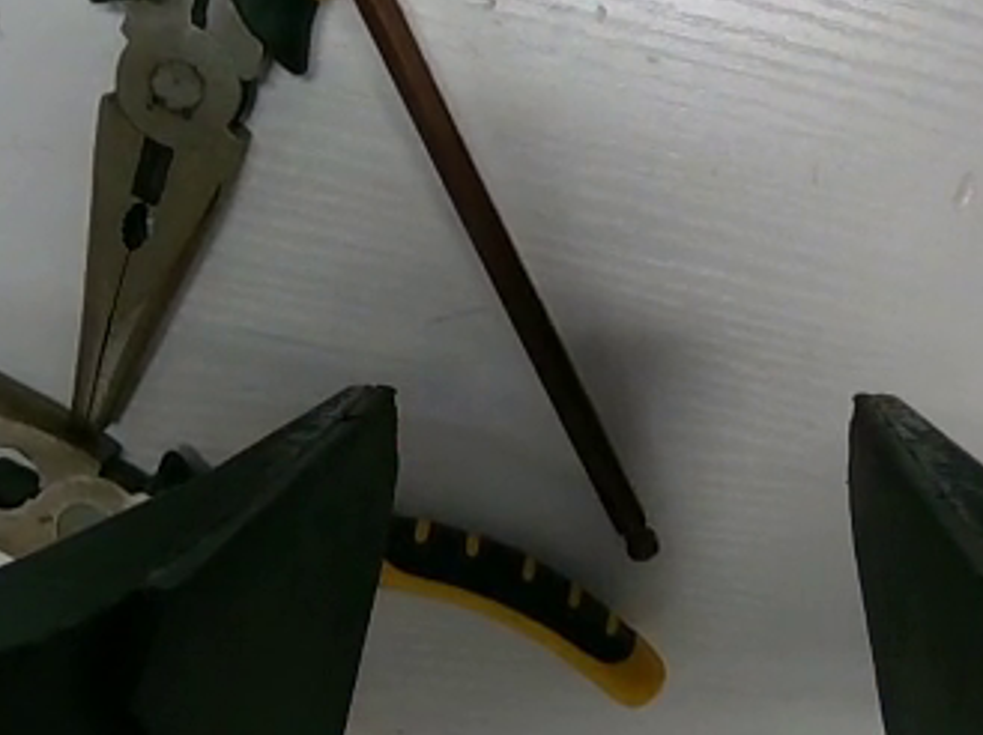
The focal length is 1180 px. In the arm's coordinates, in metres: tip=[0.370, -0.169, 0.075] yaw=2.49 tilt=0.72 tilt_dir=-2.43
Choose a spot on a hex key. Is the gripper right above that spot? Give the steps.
Hex key: at (464, 171)
Going straight down, the gripper lands at: (570, 319)
Gap right in the image: about -0.018 m
Gap up in the image: about 0.027 m
Image right, in the arm's axes = (cos(yaw), sin(yaw)) = (cos(2.49), sin(2.49)) = (-0.795, 0.606)
Image up, in the arm's axes = (-sin(yaw), cos(yaw)) = (-0.606, -0.795)
Move = gap right * image right + gap up * image up = -0.018 * (-0.795, 0.606) + 0.027 * (-0.606, -0.795) = (-0.002, -0.032) m
Goal = tip + move = (0.370, -0.169) + (-0.002, -0.032) = (0.368, -0.201) m
Length of the move = sqrt((-0.002)^2 + (-0.032)^2) = 0.032 m
Lined up (within 0.02 m)? 0.032 >= 0.02, so no
